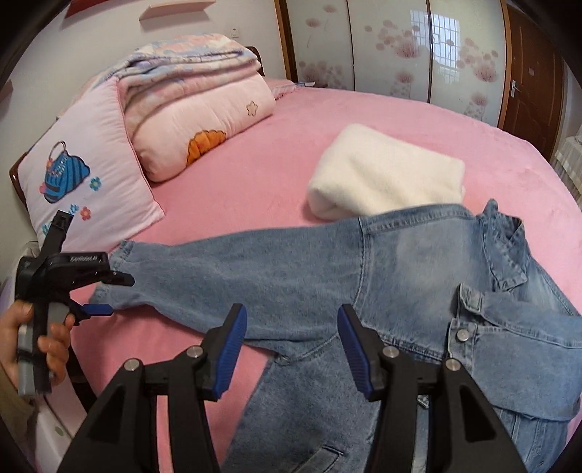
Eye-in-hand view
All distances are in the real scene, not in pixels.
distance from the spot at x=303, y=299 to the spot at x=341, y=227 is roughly 0.131 meters
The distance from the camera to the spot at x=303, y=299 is 0.250 meters.
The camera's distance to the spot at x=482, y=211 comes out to 0.331 meters.
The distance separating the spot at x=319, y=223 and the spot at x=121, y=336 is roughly 0.369 meters.
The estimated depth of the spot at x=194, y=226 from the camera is 0.395 meters.
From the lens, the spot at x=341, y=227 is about 0.322 meters away.
